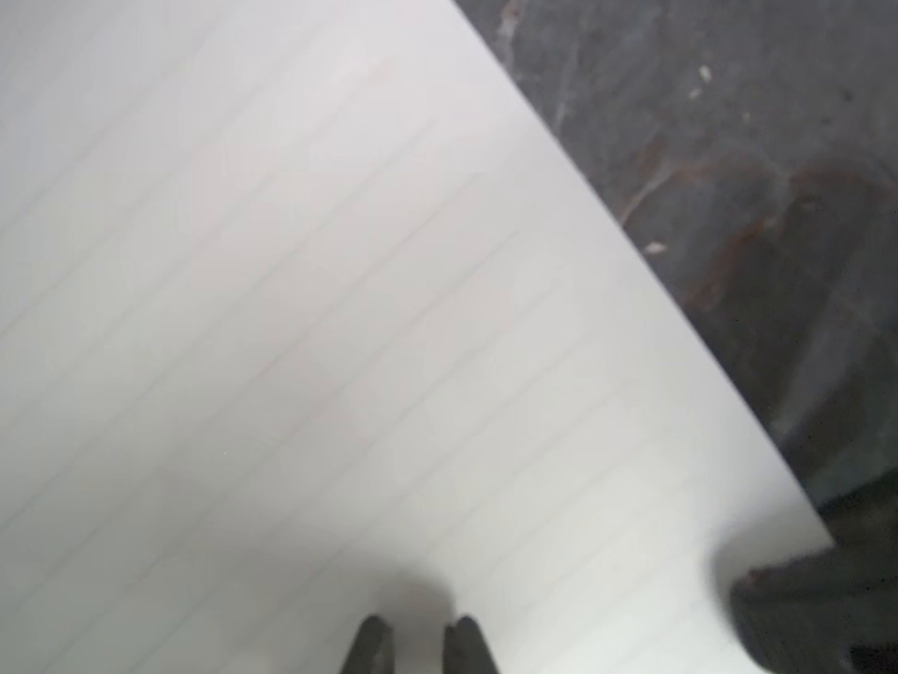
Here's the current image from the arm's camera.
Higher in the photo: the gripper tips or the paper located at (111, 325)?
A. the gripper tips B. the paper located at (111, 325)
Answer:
B
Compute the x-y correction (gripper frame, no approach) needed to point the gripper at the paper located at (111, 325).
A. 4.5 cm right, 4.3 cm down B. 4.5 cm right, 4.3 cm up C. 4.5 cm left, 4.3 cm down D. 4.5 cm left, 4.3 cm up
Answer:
D
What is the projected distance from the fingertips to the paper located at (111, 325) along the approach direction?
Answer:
1.6 cm
